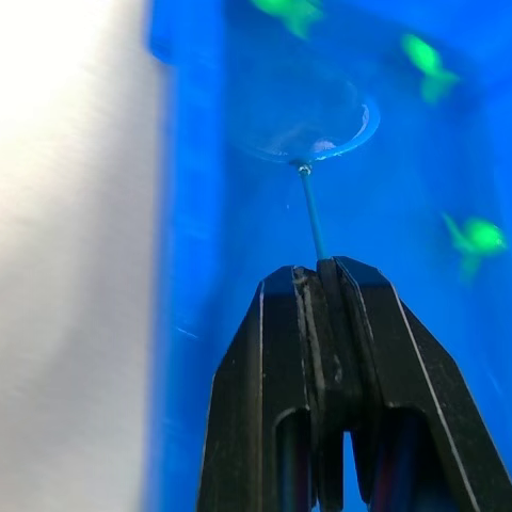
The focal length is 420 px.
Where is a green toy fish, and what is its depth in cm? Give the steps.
Pixel: (436, 82)
Edges: (401, 39), (445, 93)
Size in pixels = sqrt((445 - 401)**2 + (93 - 39)**2) = 70 px
Actual size ~ 4.2 cm
Depth = focal length * actual size / size in pixels = 420 * 4.2 / 70 = 25.2 cm
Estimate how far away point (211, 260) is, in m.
0.120
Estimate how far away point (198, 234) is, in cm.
12.0
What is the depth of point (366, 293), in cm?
7.0
